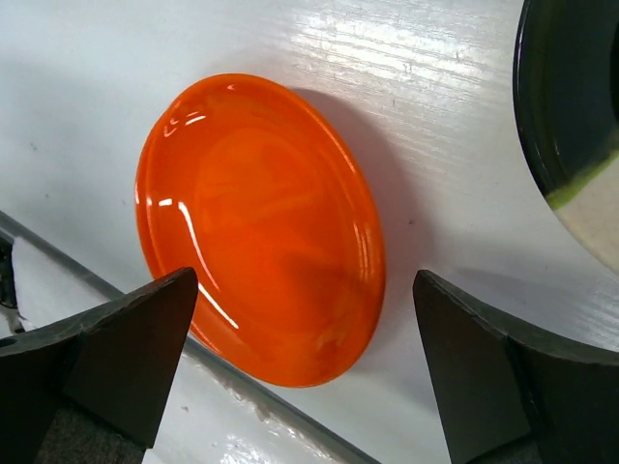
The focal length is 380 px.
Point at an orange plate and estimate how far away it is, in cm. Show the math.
Position in the image: (252, 193)
Opposite edges: (174, 101), (353, 361)
Span in the image = sqrt((353 - 174)^2 + (361 - 101)^2) = 316 px
Actual span ≈ 14.9 cm
Distance = focal length * actual span / span in the image = 380 * 14.9 / 316 = 17.9 cm
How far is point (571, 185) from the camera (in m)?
0.115
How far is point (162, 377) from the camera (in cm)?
11.8
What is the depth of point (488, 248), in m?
0.148
